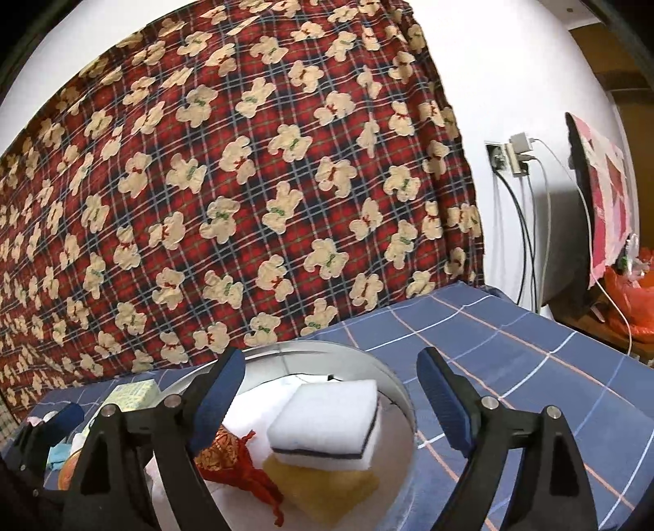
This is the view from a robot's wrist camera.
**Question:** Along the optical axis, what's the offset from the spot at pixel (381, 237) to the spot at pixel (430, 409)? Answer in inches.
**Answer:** -8.9 inches

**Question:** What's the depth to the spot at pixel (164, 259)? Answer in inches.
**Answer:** 13.8 inches

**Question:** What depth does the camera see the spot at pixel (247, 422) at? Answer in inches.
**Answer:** 9.6 inches

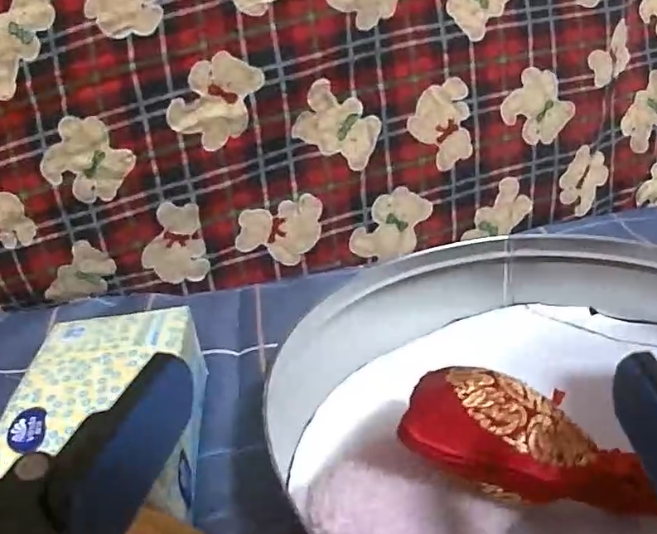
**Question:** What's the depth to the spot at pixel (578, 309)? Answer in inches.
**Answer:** 11.9 inches

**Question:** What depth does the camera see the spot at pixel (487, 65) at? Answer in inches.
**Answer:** 15.3 inches

